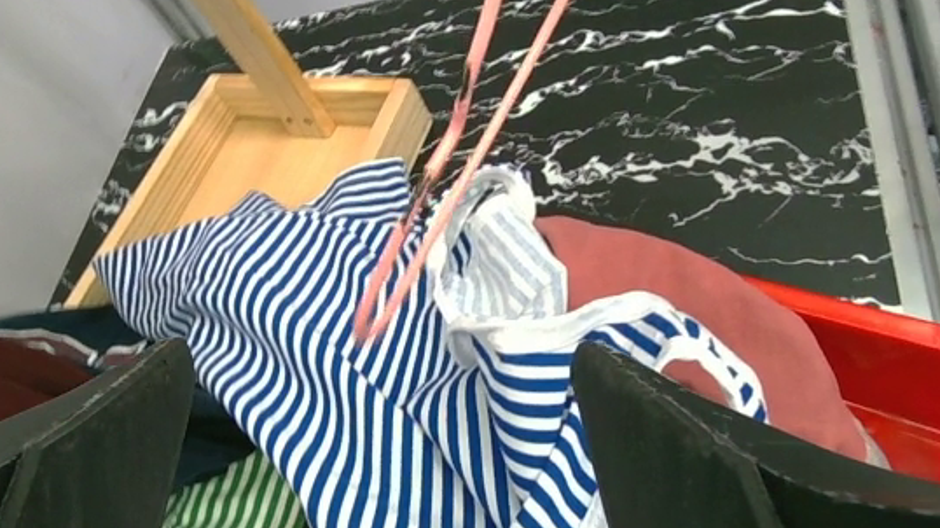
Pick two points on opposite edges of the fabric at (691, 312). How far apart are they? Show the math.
Actual size: about 16.3 cm
Opposite edges: (537, 222), (843, 401)
Apparent size = sqrt((843 - 537)^2 + (401 - 222)^2) = 355 px
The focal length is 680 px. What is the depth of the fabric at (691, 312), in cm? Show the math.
Depth = focal length * actual size / apparent size = 680 * 16.3 / 355 = 31.2 cm
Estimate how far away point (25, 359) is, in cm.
28.2
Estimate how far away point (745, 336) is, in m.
0.325
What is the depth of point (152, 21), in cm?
82.1
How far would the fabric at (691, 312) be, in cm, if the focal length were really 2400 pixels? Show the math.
Depth = focal length * actual size / apparent size = 2400 * 16.3 / 355 = 110.2 cm
